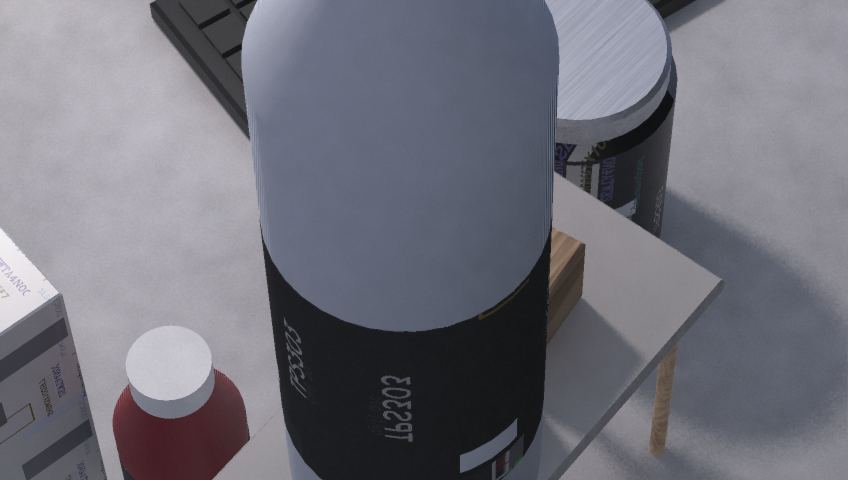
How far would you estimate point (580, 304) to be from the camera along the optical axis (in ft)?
3.20

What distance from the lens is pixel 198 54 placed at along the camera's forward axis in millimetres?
1163

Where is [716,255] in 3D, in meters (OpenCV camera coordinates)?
(0.121, 0.006, 1.121)

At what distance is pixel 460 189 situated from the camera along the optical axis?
0.73m

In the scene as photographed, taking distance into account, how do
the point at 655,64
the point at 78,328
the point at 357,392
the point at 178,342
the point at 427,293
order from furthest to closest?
the point at 78,328, the point at 655,64, the point at 178,342, the point at 357,392, the point at 427,293

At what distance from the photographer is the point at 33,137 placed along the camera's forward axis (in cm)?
115.8

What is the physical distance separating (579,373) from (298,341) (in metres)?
0.17

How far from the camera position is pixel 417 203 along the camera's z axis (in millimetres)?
734

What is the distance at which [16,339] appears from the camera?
3.079ft

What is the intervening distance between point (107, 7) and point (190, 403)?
30.5 centimetres

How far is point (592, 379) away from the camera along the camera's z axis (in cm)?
95.9

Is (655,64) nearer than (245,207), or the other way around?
(655,64)

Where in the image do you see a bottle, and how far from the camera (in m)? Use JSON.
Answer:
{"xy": [176, 410], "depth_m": 0.942}

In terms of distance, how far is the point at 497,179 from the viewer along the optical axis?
740mm

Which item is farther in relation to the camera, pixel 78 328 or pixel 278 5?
pixel 78 328

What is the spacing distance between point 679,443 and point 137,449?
231 millimetres

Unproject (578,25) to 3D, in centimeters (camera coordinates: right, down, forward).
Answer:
(5.9, -8.2, 103.1)

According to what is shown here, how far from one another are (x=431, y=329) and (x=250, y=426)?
30.2 centimetres
